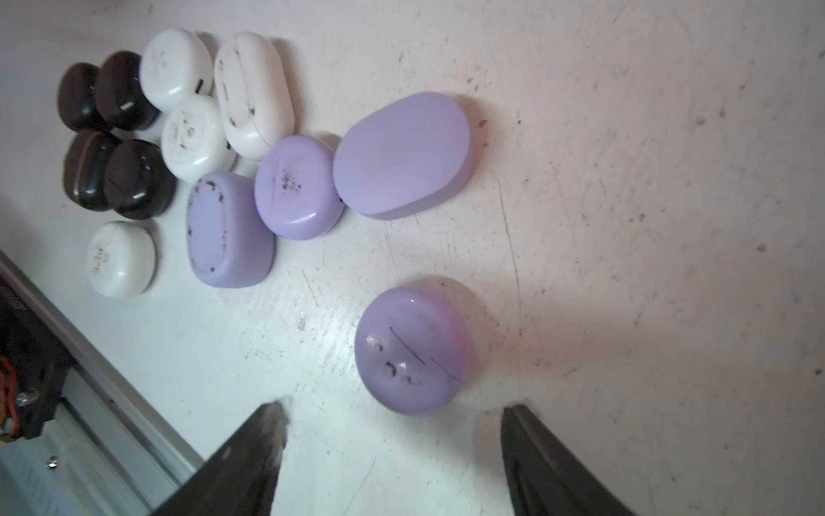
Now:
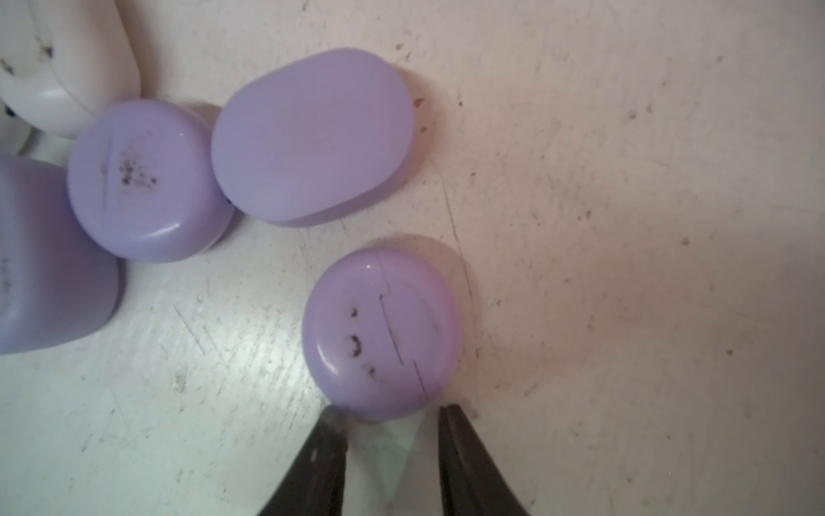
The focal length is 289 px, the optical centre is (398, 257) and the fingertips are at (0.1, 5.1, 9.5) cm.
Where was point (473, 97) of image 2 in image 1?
[531, 115]
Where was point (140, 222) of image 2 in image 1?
[289, 213]
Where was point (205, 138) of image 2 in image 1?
[330, 158]
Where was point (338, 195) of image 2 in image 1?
[411, 196]
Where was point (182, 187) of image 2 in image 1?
[314, 191]
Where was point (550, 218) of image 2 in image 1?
[600, 219]
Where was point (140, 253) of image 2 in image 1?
[287, 233]
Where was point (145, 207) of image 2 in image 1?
[293, 203]
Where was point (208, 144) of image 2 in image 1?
[331, 162]
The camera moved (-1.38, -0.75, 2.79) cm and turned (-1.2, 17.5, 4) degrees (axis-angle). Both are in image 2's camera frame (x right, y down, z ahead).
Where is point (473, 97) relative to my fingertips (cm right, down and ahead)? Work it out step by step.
In image 1: (531, 115)
Lens distortion: small
Without the rotation = (531, 115) rotated by (1.2, -17.5, -4) degrees = (426, 114)
Shift in x = 426 - 473 = -47 px
Pixels from centre = 426 - 398 = 28 px
Depth = (focal length * move right - pixels from centre * move ahead) / shift = (289 * (-1.38) - 28 * 2.79) / (-47) = (-398.82 - 78.12) / (-47) = -476.94 / (-47) = 10.1 cm
Right of the camera: about 2.6 cm
Down from the camera: about -5.2 cm
From the fingertips = (right, down, depth) - fingertips = (2.6, -5.2, 10.1) - (0.1, 5.1, 9.5) = (2.5, -10.3, 0.6) cm
Between the fingers? no
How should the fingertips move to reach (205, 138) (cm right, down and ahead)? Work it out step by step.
In image 1: (330, 158)
Lens distortion: small
Without the rotation = (330, 158) rotated by (1.2, -17.5, -4) degrees = (217, 146)
Shift in x = 217 - 205 = 12 px
Pixels from centre = 217 - 398 = -181 px
Depth = (focal length * move right - pixels from centre * move ahead) / shift = (289 * (-1.38) - (-181) * 2.79) / 12 = (-398.82 - (-504.99)) / 12 = 106.17 / 12 = 8.8 cm
Right of the camera: about -5.9 cm
Down from the camera: about -3.4 cm
From the fingertips = (right, down, depth) - fingertips = (-5.9, -3.4, 8.8) - (0.1, 5.1, 9.5) = (-6.0, -8.5, -0.7) cm
Between the fingers? no
